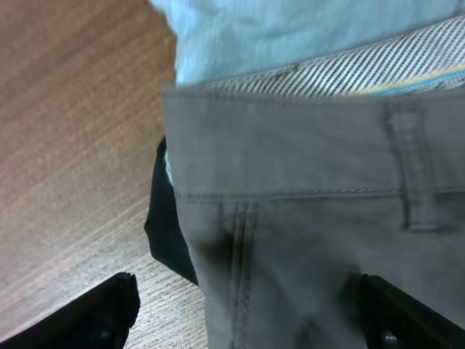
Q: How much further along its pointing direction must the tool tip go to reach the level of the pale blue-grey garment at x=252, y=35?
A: 79 mm
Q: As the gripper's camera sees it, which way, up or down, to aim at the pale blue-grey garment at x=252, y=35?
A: Up
